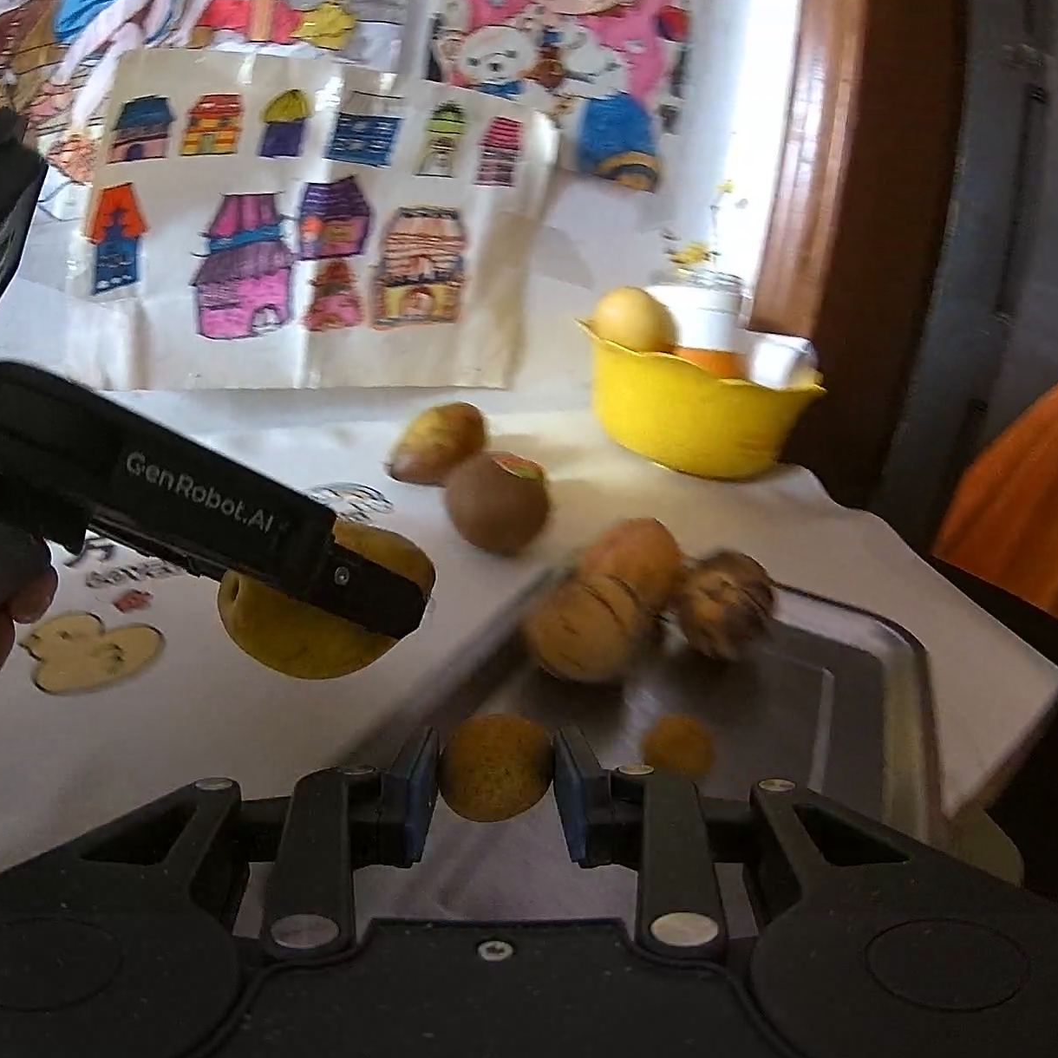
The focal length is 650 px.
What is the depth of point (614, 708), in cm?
26.0
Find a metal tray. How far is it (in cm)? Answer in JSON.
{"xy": [861, 685], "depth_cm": 28.0}
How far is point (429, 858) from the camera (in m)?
0.188
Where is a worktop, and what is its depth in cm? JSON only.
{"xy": [54, 772], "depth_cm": 18.7}
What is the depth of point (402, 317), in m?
0.484
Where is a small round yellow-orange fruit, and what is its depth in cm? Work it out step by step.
Pixel: (494, 765)
Opposite edges: (496, 713), (496, 821)
Size in pixels = 821 − 713 = 108 px
Real size ≈ 2.5 cm
Depth = focal length × real size ÷ size in pixels = 650 × 2.5 ÷ 108 = 15.0 cm
